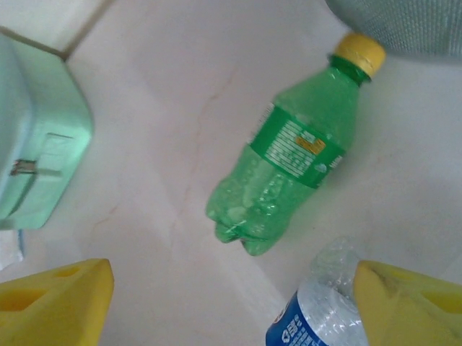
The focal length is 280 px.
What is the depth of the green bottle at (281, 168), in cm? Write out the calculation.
Physical span: about 15.5 cm
Edges: (234, 240), (368, 38)
Span in pixels = sqrt((368 - 234)^2 + (240 - 38)^2) = 242 px
Depth = focal length * physical span / span in pixels = 280 * 15.5 / 242 = 17.9 cm
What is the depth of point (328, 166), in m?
0.177
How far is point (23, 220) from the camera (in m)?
0.442
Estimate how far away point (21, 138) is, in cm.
34.8
